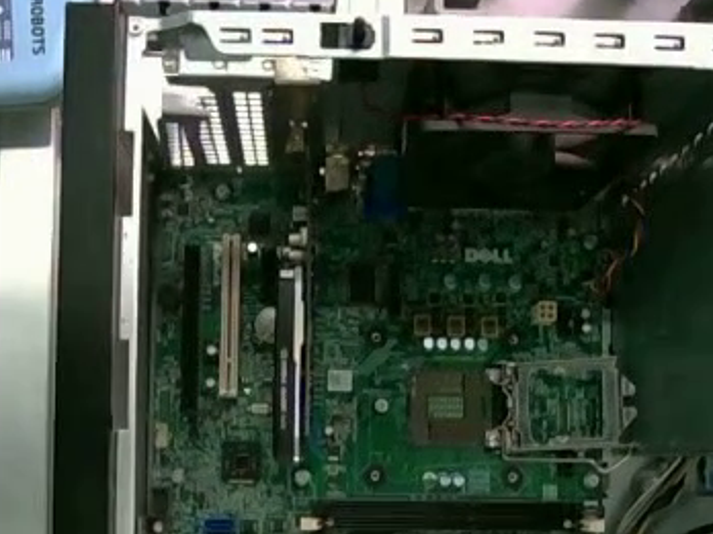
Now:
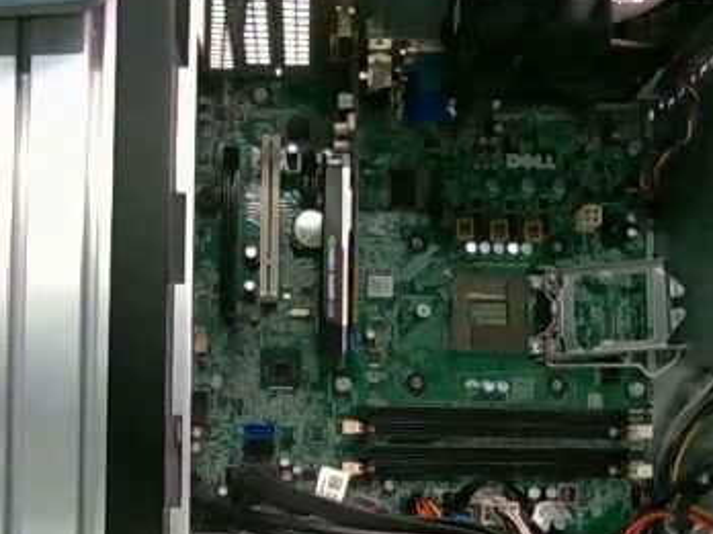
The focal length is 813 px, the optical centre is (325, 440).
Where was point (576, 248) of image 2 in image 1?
[533, 341]
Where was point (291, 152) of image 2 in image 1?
[251, 251]
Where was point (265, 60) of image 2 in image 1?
[225, 160]
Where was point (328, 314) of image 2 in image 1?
[280, 425]
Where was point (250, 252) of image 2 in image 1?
[211, 349]
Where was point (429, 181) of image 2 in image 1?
[388, 275]
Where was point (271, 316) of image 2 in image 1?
[232, 410]
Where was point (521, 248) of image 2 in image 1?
[477, 344]
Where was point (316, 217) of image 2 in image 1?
[274, 317]
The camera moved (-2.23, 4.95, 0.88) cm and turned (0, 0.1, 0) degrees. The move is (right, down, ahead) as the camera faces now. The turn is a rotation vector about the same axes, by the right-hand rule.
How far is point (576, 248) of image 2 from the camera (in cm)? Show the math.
Match in image 1: (533, 341)
Lens distortion: small
With the camera's turn undone = (533, 341) rotated by (0, -0.1, 0) degrees = (531, 341)
Disparity in y = 341 - 248 = 93 px
Pixels from centre = 341 - 440 = -99 px
Depth = (focal length * move down - pixels from centre * move ahead) / disparity = (813 * 4.95 - (-99) * 0.88) / 93 = (4024.35 - (-87.12)) / 93 = 4111.47 / 93 = 44.2 cm
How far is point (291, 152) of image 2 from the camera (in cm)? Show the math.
Match in image 1: (251, 251)
Lens distortion: small
With the camera's turn undone = (251, 251) rotated by (0, -0.1, 0) degrees = (250, 251)
Disparity in y = 251 - 152 = 99 px
Pixels from centre = 251 - 440 = -189 px
Depth = (focal length * move down - pixels from centre * move ahead) / disparity = (813 * 4.95 - (-189) * 0.88) / 99 = (4024.35 - (-166.32)) / 99 = 4190.67 / 99 = 42.3 cm
